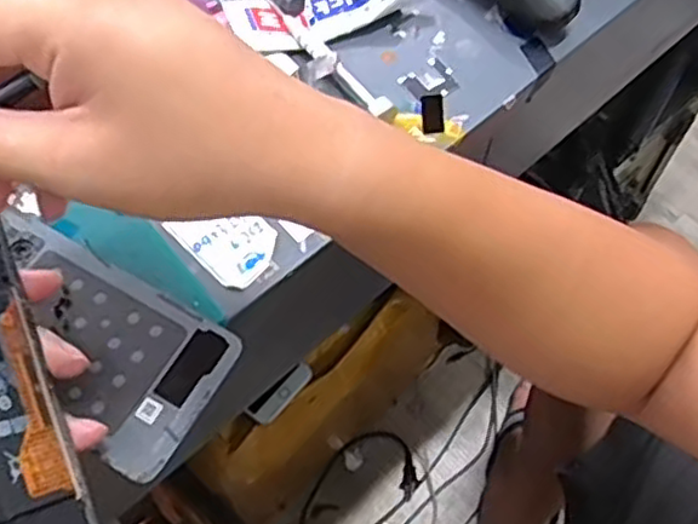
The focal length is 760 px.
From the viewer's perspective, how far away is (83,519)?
315 mm

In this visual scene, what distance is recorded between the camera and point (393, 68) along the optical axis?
463mm

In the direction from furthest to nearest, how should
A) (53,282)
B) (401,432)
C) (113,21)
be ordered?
(401,432), (53,282), (113,21)

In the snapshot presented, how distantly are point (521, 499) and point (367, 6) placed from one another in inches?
26.21

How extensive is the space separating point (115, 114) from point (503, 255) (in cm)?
16.3

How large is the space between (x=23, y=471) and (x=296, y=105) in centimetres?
17.4

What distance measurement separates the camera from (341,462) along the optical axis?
107.1 cm

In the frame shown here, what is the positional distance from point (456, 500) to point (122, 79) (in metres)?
0.923

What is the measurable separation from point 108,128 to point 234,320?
16.9 cm

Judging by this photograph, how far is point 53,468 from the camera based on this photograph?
0.314 meters

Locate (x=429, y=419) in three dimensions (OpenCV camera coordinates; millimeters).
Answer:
(113, 214, 1085)

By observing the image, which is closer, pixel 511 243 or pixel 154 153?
pixel 154 153

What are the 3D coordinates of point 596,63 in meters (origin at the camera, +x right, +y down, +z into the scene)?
(0.459, -0.367, 1.354)

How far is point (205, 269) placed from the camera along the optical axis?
0.401 m

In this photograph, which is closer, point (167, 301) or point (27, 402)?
point (27, 402)

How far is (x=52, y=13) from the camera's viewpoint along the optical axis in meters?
0.228

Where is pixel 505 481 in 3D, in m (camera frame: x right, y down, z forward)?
(0.188, 0.256, 0.933)

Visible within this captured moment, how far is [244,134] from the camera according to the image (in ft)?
0.793

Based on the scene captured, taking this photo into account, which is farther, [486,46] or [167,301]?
[486,46]

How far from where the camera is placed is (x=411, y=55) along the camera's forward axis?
468mm

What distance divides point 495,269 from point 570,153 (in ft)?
1.905

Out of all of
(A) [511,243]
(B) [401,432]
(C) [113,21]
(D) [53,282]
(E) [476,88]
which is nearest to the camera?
(C) [113,21]

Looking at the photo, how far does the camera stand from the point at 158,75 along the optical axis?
23.0cm
